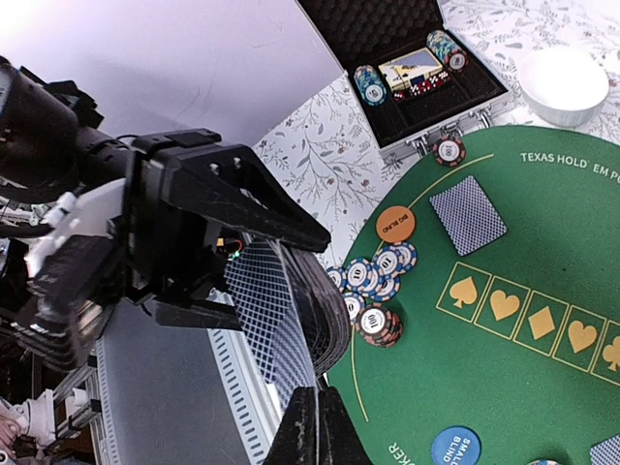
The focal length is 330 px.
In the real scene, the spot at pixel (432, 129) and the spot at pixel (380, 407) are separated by 33.4 centimeters, point to point.
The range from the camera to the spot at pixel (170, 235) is 16.2 centimeters.
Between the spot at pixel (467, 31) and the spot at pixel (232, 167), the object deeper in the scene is the spot at pixel (467, 31).
